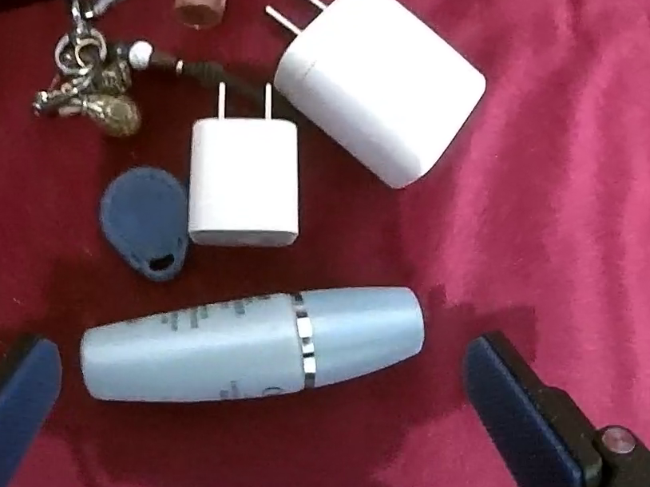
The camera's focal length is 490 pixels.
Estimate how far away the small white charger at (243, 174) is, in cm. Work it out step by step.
Physical size ≈ 2.8 cm
Endpoints: (189, 174), (298, 174)
Size in the image = 298 − 189 = 109 px
Distance from the camera = focal length × physical size ÷ size in the image = 490 × 2.8 ÷ 109 = 12.6 cm
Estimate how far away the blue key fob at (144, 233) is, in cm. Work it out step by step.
Physical size ≈ 3.3 cm
Endpoints: (141, 166), (146, 278)
Size in the image = √((146 − 141)² + (278 − 166)²) = 112 px
Distance from the camera = focal length × physical size ÷ size in the image = 490 × 3.3 ÷ 112 = 14.4 cm
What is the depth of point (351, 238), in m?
0.149
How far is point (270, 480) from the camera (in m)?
0.131
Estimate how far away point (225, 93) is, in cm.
15.4
